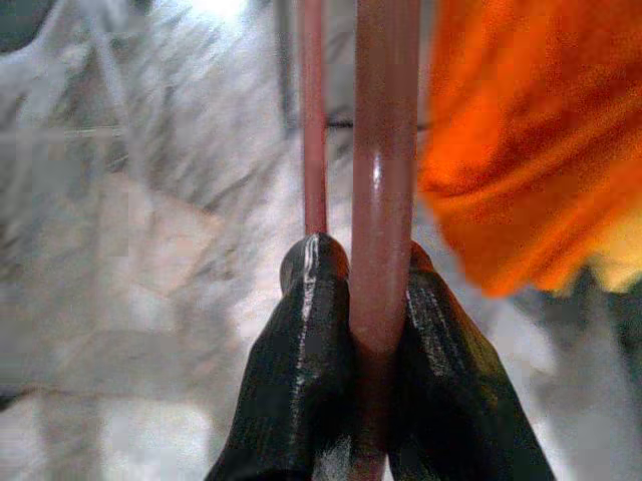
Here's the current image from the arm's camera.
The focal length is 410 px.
the surface at 241,23 camera distance: 1.249 m.
estimated depth of the surface at 597,371: 0.837 m.
point-to-point distance the surface at 129,381–the surface at 194,75: 0.818 m.
3D dist the surface at 116,147 to the surface at 241,23: 0.558 m.
